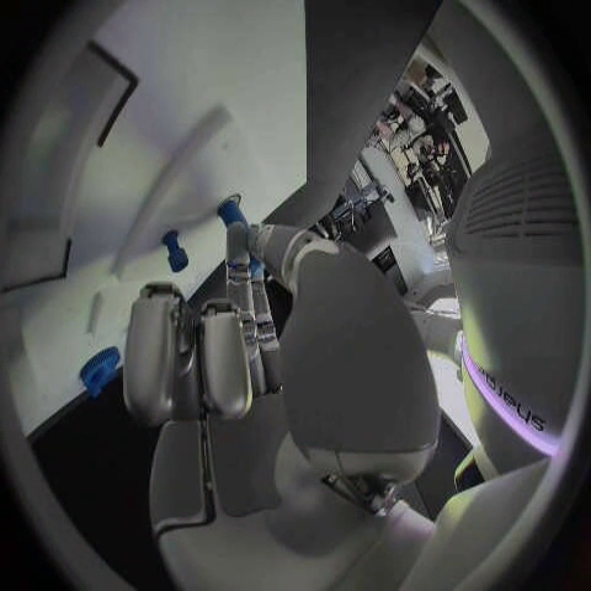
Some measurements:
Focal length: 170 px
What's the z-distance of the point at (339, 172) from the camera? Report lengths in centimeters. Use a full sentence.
From the viewpoint of this photo, the point at (339, 172) is 27.5 cm away.
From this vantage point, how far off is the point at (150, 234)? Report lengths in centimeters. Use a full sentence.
From the viewpoint of this photo, the point at (150, 234) is 7.6 cm away.
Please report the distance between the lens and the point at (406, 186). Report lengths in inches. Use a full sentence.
In this image, the depth of the point at (406, 186) is roughly 80.5 in.
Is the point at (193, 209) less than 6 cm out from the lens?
No.
